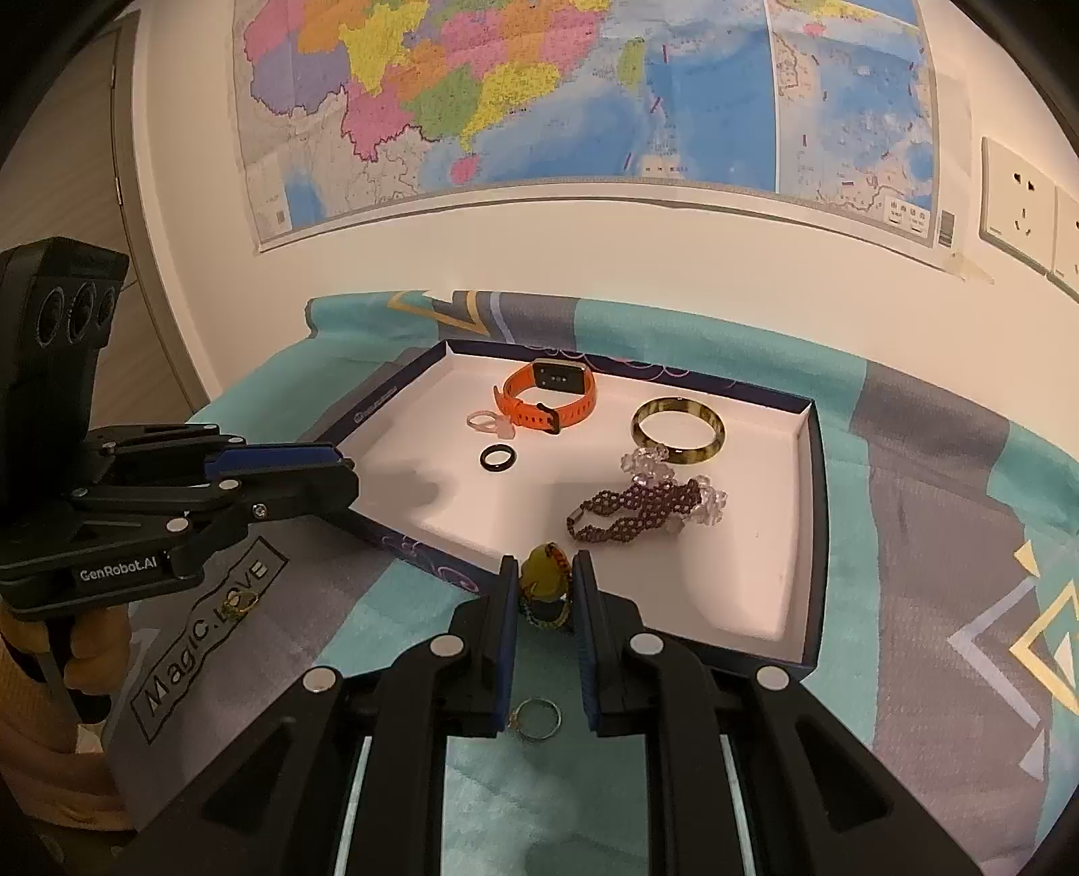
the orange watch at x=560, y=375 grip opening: 2.7 inches
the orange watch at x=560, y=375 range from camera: 11.8 inches
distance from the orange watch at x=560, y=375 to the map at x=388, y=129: 13.7 inches
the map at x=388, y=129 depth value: 12.3 inches
